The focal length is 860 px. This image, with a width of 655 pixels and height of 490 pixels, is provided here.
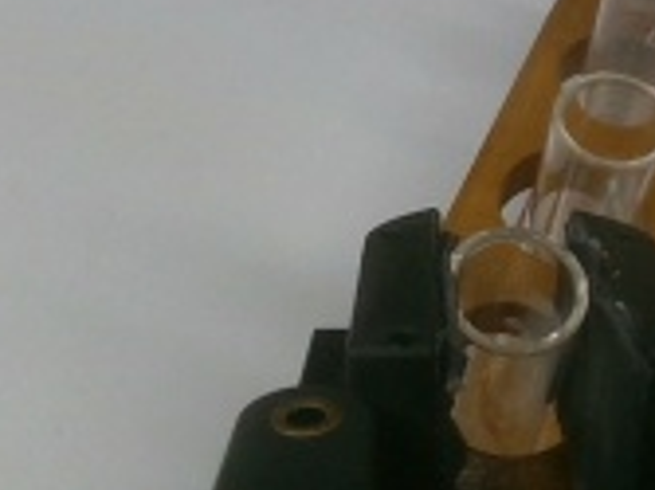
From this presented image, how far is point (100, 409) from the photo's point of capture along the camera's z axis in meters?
0.21

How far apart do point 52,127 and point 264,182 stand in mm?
68

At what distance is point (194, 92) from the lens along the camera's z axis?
26.7 cm

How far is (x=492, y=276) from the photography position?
0.09 m

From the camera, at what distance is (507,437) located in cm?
8.5

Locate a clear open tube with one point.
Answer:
[515,307]

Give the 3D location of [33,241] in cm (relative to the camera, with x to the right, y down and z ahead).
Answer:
(-7.8, -0.1, 23.8)

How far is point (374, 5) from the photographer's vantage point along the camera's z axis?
286 millimetres

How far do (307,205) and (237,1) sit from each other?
0.09 m

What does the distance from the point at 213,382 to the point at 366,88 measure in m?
0.11

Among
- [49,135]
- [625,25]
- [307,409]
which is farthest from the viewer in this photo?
[49,135]

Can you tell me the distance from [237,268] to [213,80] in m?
0.07

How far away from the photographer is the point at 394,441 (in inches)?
2.96

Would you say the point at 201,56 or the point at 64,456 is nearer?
the point at 64,456

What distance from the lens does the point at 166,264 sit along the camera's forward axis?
230mm

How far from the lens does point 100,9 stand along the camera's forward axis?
11.49 inches

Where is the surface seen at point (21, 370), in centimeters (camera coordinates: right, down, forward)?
(-7.3, 3.0, 21.5)

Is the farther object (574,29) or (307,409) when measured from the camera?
(574,29)
